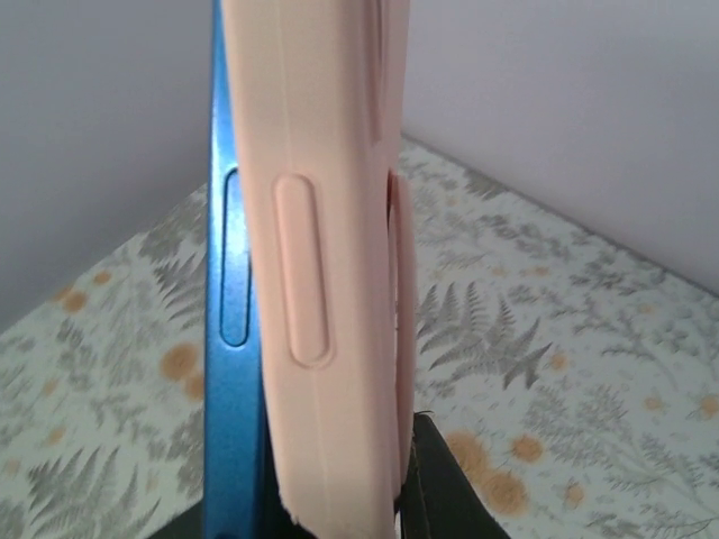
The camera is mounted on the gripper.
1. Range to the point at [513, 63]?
Approximately 425 millimetres.
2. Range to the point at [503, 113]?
Approximately 476 millimetres.
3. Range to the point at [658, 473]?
Approximately 343 millimetres.
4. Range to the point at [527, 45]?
Approximately 402 millimetres.
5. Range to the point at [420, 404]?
Approximately 412 millimetres.
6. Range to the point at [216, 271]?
Approximately 50 millimetres.
